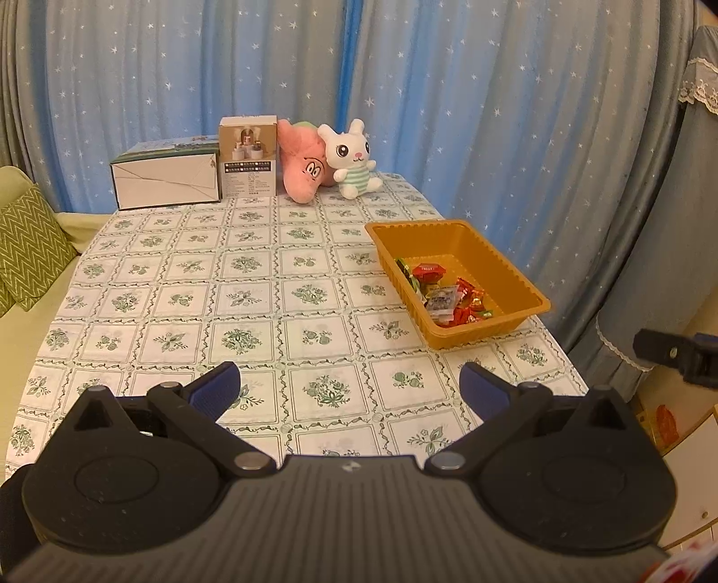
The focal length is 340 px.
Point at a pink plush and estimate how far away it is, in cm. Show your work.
Location: (303, 163)
Edges: (281, 163), (326, 156)
Size in pixels = √((326 - 281)² + (163 - 156)²) = 46 px
Actual size ≈ 11.0 cm
Depth = focal length · actual size / size in pixels = 340 · 11.0 / 46 = 81.3 cm
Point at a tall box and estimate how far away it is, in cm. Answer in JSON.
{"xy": [248, 157], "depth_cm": 71.7}
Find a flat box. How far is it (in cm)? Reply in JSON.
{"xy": [165, 172], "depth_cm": 66.4}
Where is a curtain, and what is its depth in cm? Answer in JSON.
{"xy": [448, 90], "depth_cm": 88.2}
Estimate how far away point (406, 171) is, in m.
1.057
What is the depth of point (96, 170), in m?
1.016
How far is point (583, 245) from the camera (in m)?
1.079
